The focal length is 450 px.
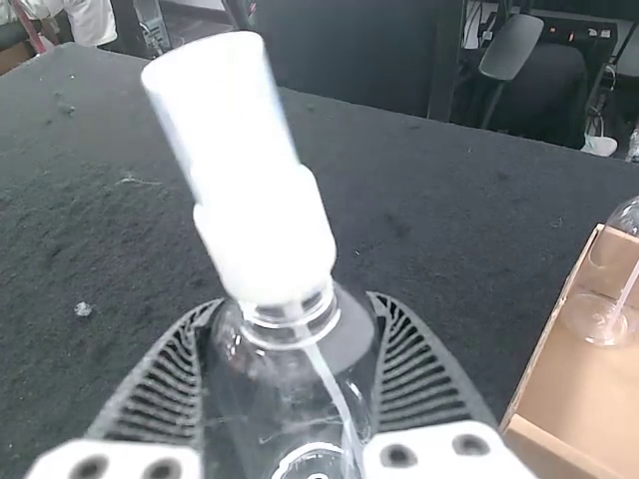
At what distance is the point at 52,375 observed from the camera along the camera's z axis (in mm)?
270

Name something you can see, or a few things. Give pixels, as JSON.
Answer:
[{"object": "clear plastic bottle", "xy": [270, 399]}]

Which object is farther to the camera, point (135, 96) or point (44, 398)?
point (135, 96)

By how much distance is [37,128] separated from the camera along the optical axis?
0.448 meters

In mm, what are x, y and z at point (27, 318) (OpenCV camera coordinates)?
(-186, 54, 296)

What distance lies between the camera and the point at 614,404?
25.0 centimetres

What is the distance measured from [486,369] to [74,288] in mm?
269

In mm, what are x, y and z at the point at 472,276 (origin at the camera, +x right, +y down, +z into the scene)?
(105, 28, 300)

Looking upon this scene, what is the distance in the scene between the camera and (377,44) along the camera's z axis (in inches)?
26.86

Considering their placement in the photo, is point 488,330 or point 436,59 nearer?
point 488,330

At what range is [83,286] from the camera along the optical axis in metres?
0.310

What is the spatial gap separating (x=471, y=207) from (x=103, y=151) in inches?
12.68

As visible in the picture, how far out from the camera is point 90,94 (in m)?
0.488

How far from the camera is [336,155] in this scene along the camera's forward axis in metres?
0.390

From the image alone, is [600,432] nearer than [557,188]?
Yes

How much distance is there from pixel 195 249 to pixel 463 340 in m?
0.192

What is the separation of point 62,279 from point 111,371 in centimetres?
8.7

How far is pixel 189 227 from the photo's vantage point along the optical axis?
0.346m
